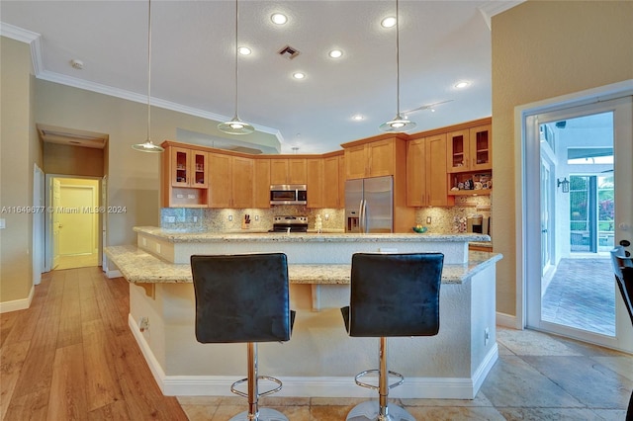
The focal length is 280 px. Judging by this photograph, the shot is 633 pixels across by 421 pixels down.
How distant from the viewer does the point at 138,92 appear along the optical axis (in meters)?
4.99

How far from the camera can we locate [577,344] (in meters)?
2.58

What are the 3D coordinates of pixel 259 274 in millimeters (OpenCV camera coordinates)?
(-279, 313, 1379)

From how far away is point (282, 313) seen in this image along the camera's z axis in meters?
1.42

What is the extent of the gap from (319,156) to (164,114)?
3.15 metres

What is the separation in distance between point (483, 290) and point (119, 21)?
454 cm

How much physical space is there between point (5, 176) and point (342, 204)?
193 inches

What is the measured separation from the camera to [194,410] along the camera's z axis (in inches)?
69.9

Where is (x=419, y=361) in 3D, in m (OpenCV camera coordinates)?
(0.70, 1.03, 1.91)

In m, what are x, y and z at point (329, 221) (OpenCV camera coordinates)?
(0.29, 0.25, 6.19)

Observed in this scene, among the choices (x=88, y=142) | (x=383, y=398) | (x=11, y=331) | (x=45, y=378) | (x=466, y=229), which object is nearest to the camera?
(x=383, y=398)

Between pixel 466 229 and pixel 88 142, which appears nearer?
pixel 466 229

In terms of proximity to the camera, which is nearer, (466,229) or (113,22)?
(113,22)

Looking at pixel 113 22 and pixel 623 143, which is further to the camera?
pixel 113 22

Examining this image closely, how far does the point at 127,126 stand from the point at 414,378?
19.0 feet

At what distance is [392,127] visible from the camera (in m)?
2.86

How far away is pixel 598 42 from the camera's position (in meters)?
2.41

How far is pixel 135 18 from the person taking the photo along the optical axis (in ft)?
10.2

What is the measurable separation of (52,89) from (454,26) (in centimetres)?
582

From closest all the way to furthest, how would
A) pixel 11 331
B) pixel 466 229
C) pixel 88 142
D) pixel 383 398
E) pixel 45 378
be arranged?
pixel 383 398, pixel 45 378, pixel 11 331, pixel 466 229, pixel 88 142

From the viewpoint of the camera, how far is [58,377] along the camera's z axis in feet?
7.06

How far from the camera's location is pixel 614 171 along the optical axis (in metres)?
2.46

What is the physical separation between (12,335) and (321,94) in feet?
16.8
